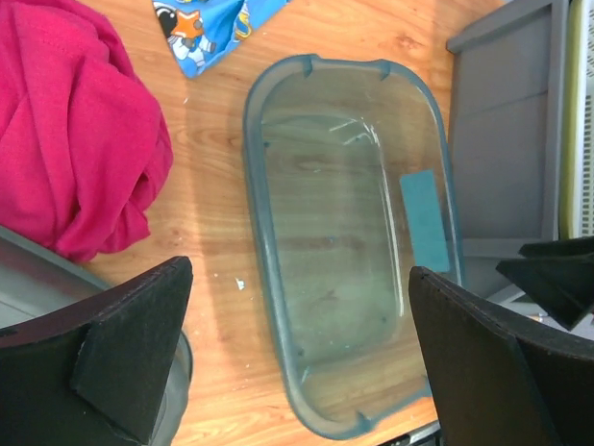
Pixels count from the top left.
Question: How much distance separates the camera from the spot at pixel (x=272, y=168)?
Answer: Roughly 415 mm from the viewpoint.

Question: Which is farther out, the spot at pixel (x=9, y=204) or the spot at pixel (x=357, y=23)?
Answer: It would be the spot at pixel (x=357, y=23).

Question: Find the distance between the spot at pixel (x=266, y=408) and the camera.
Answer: Somewhere near 403 mm.

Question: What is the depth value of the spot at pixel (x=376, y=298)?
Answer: Somewhere near 492 mm.

